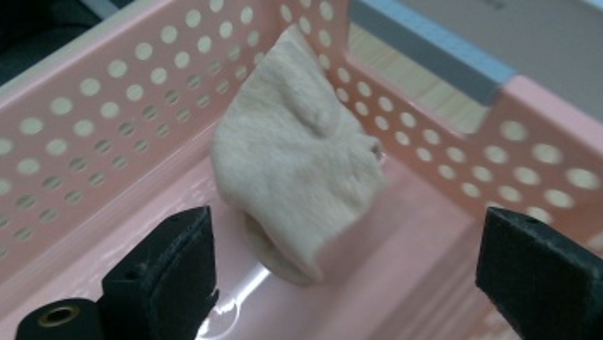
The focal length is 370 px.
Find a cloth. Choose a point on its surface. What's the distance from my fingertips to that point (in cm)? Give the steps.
Where the fingertips would meet: at (345, 229), depth: about 11.4 cm
Cloth: at (294, 161), depth: about 16.7 cm
Ahead = object depth - fingertip depth = 16.7 - 11.4 = 5.3 cm
Right of the fingertips: about -1.8 cm
Down from the fingertips: about -2.7 cm
Distance = sqrt(ahead^2 + right^2 + down^2) = sqrt(5.3^2 + (-1.8)^2 + (-2.7)^2) = 6.2 cm
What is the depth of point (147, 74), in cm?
18.9
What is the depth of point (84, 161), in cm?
19.3
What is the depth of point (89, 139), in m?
0.187
